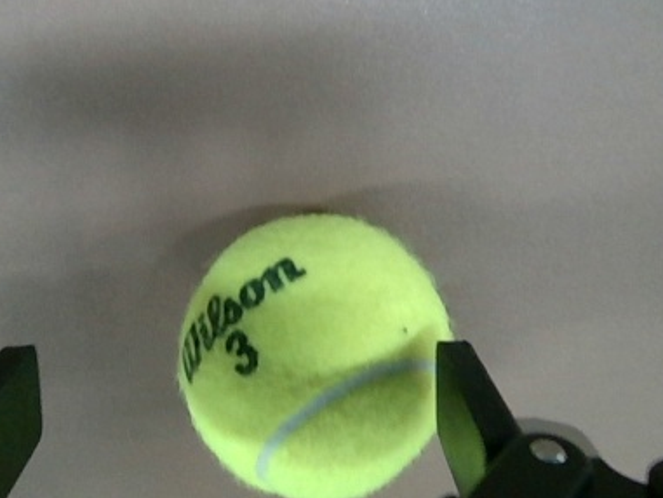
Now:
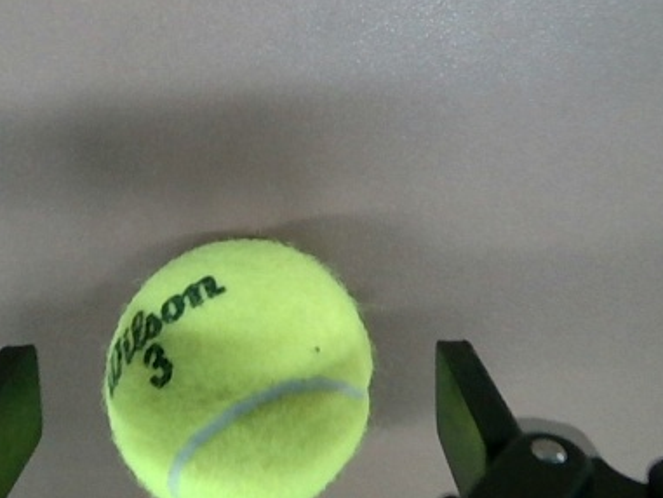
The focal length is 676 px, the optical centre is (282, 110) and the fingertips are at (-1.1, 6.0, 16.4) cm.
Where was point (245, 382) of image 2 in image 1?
[336, 368]
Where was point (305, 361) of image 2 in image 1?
[393, 342]
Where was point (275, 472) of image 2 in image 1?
[368, 454]
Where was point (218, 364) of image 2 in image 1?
[306, 350]
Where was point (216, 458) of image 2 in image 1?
[309, 444]
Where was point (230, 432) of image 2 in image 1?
[322, 418]
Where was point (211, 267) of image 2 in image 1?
[287, 248]
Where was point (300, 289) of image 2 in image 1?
[381, 268]
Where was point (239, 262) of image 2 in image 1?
[315, 241]
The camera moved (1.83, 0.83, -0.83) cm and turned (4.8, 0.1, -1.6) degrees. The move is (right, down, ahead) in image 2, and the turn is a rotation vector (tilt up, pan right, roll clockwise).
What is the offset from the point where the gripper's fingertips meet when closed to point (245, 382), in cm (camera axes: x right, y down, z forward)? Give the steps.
In image 1: (336, 368)
Lens distortion: small
Without the rotation = (336, 368) rotated by (-4.8, -0.1, 1.6) degrees = (328, 437)
Disparity in x = 328 - 245 = 83 px
Pixels from centre = 328 - 282 = 46 px
Depth = (focal length * move right - pixels from centre * move ahead) / disparity = (676 * 1.83 - 46 * (-0.83)) / 83 = (1237.08 - (-38.18)) / 83 = 1275.26 / 83 = 15.4 cm
Right of the camera = (x - centre x) * depth / focal length = (245 - 282) * 15.4 / 676 = -0.8 cm
Down from the camera = (y - centre y) * depth / focal length = (382 - 110) * 15.4 / 676 = 6.2 cm
From the fingertips = (right, down, depth) - fingertips = (-0.8, 6.2, 15.4) - (-1.1, 6.0, 16.4) = (0.3, 0.2, -1.0) cm
Would closing now pinch that exact spot? yes
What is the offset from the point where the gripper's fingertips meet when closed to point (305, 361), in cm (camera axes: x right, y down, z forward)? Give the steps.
In image 1: (393, 342)
Lens distortion: small
Without the rotation = (393, 342) rotated by (-4.8, -0.1, 1.6) degrees = (388, 410)
Disparity in x = 388 - 305 = 83 px
Pixels from centre = 388 - 282 = 106 px
Depth = (focal length * move right - pixels from centre * move ahead) / disparity = (676 * 1.83 - 106 * (-0.83)) / 83 = (1237.08 - (-87.98)) / 83 = 1325.06 / 83 = 16.0 cm
Right of the camera = (x - centre x) * depth / focal length = (305 - 282) * 16.0 / 676 = 0.5 cm
Down from the camera = (y - centre y) * depth / focal length = (361 - 110) * 16.0 / 676 = 5.9 cm
From the fingertips = (right, down, depth) - fingertips = (0.5, 5.9, 16.0) - (-1.1, 6.0, 16.4) = (1.6, -0.1, -0.4) cm
Would closing now pinch that exact spot? yes
